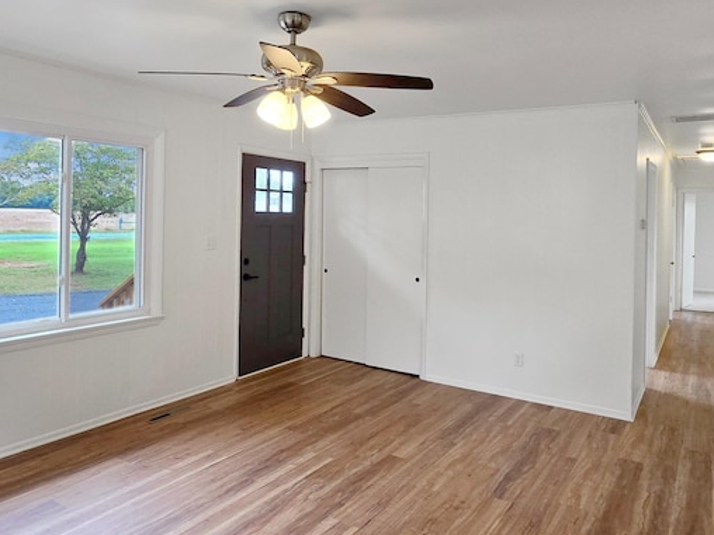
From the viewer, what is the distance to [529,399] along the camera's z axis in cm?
450

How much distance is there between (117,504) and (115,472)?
0.40 meters

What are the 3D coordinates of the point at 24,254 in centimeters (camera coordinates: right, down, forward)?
(-205, -8, 353)

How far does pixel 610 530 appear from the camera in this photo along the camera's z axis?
2.61 metres

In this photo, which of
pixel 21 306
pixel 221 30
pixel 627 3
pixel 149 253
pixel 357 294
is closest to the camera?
pixel 627 3

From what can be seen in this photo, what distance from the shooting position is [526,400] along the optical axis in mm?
4495

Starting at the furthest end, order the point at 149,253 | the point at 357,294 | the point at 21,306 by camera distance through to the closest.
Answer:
the point at 357,294, the point at 149,253, the point at 21,306

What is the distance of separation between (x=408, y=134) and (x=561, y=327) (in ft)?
7.13

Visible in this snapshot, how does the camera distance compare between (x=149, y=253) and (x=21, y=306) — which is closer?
(x=21, y=306)

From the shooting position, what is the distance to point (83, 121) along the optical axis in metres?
3.69

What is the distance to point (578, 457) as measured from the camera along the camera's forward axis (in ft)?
11.2

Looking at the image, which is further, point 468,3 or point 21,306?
point 21,306

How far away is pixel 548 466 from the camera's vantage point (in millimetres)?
3286

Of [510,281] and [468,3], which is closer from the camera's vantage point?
[468,3]

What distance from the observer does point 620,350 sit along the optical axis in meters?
4.10

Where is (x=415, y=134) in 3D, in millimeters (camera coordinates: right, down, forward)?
(532, -1212, 5027)

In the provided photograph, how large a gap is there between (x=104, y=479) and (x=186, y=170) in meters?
2.30

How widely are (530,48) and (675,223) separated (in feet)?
22.2

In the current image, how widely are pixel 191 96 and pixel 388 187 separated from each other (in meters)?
1.90

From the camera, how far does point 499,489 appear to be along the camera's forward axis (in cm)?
301

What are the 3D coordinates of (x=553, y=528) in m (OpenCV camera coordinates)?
(0.93, 1.24, 2.63)

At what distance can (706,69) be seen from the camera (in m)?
3.14

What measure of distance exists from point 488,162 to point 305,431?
2605mm
